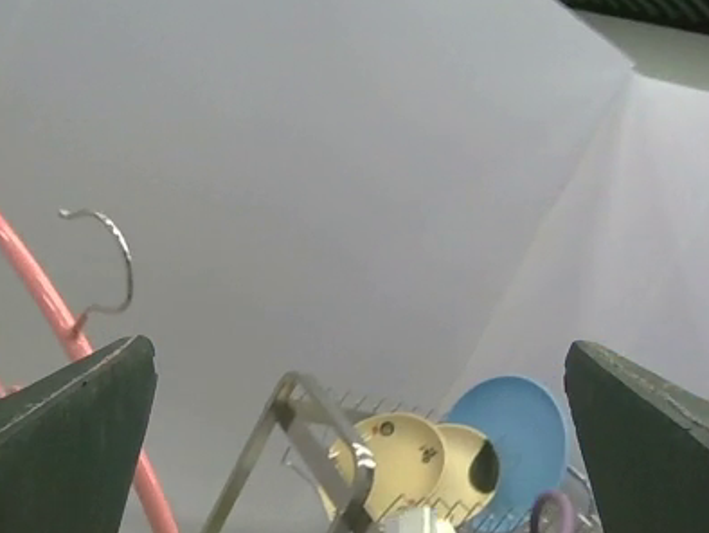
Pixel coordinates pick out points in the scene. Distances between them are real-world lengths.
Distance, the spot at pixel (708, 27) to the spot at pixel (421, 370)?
3801 mm

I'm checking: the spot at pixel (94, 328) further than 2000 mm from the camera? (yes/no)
no

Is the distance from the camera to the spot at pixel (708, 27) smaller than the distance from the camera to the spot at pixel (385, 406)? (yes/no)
no

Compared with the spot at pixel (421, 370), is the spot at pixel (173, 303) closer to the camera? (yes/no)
yes

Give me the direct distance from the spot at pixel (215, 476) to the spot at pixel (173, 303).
309 mm

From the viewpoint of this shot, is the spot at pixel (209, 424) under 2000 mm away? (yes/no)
yes

